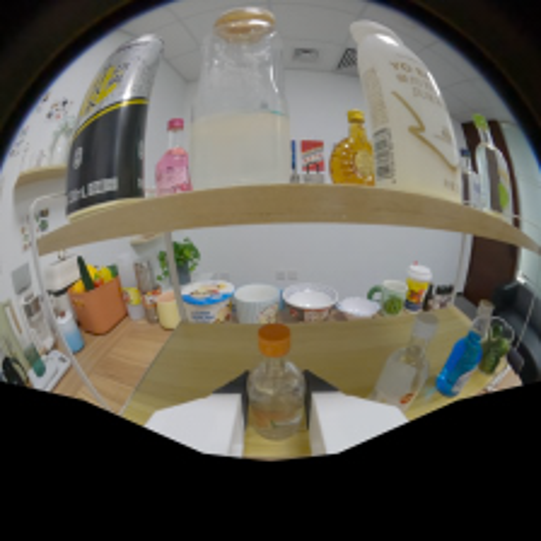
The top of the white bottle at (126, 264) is 5.0 cm above the shelf.
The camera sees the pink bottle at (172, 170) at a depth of 16.9 cm.
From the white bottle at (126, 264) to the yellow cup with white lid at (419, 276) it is 86.5 cm.
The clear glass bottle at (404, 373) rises 10.0 cm from the shelf.
